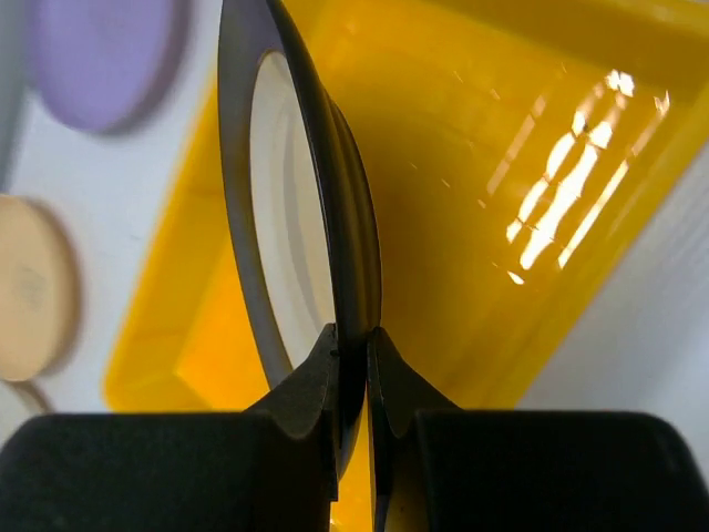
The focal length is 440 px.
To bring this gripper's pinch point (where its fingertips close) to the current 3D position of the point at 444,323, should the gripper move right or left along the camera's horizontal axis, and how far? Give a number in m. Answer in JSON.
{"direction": "right", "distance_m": 0.053}

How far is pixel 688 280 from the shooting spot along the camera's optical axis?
21.3cm

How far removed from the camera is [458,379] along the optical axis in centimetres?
26.5

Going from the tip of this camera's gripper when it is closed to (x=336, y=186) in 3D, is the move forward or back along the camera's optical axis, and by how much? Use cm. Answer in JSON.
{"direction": "back", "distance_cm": 3.2}

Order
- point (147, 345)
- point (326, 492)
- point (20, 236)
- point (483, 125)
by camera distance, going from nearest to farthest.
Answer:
point (326, 492) → point (483, 125) → point (147, 345) → point (20, 236)

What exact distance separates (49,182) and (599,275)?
502 millimetres

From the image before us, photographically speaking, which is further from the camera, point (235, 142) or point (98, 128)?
point (98, 128)

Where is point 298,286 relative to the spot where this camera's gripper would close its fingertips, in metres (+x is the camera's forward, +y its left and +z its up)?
(0.064, 0.028, 0.014)

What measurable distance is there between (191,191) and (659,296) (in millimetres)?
286

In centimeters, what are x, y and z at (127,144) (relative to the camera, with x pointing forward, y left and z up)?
(38.3, 20.8, 11.2)

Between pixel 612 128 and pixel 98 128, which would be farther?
pixel 98 128

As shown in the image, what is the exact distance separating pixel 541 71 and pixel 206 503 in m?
0.260

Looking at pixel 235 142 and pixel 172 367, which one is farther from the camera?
pixel 172 367

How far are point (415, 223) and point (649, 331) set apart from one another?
0.139 metres

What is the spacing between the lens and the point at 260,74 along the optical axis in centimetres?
19.6

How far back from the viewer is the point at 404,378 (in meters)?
0.097

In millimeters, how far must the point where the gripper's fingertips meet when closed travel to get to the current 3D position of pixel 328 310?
37

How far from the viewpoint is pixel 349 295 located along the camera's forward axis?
0.390 ft

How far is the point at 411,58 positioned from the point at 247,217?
13.9 cm

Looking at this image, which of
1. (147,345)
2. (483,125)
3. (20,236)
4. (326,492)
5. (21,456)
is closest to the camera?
(21,456)

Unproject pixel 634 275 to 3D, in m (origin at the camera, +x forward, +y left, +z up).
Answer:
(0.223, -0.140, -0.002)

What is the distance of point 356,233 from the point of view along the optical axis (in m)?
0.126

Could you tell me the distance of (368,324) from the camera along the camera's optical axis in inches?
5.02

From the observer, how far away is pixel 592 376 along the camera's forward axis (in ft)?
0.770

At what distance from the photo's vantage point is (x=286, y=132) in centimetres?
19.0

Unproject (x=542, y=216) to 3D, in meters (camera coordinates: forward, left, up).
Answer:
(0.238, -0.099, 0.030)
